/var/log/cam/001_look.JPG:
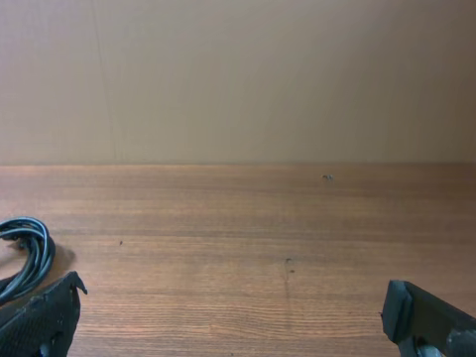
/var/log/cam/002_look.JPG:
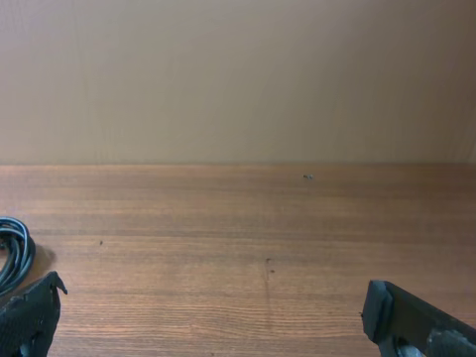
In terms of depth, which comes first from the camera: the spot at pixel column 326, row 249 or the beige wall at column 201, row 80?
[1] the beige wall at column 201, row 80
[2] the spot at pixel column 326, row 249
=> [2] the spot at pixel column 326, row 249
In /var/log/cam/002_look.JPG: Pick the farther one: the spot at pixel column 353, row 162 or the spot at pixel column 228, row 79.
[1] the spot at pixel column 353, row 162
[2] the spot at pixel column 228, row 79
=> [1] the spot at pixel column 353, row 162
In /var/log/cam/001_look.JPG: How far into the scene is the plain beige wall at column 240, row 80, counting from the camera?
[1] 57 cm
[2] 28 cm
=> [1] 57 cm
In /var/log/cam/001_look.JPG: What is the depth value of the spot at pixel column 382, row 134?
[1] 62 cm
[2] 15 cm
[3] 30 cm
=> [1] 62 cm
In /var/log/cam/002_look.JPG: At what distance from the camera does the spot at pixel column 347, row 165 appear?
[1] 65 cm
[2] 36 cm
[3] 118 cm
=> [1] 65 cm
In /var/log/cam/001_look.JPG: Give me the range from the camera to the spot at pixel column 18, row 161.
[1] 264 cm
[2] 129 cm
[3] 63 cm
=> [3] 63 cm
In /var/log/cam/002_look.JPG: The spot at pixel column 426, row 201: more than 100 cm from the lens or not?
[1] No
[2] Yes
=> [1] No
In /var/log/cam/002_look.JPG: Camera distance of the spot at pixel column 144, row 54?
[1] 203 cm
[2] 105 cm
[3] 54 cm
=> [3] 54 cm
